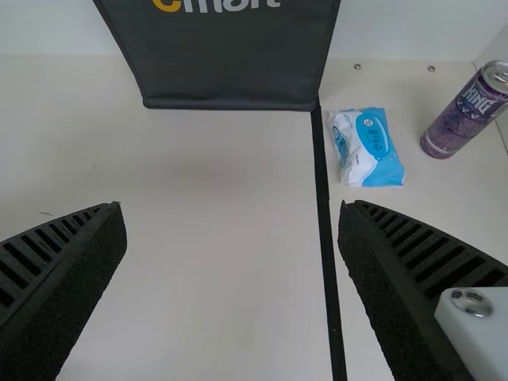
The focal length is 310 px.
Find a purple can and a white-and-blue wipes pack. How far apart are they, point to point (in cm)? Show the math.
Purple can: at (468, 110), depth ≈ 40.5 cm
White-and-blue wipes pack: at (369, 147), depth ≈ 44.5 cm
Offset in the image plane ≈ 12.5 cm
Depth offset = 44.5 - 40.5 = 4.0 cm
Total distance = √(offset in the image plane² + depth offset²) = √(12.5² + 4.0²) = 13.1 cm
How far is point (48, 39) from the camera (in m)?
0.564
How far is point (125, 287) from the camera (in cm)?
41.2
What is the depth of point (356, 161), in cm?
44.0
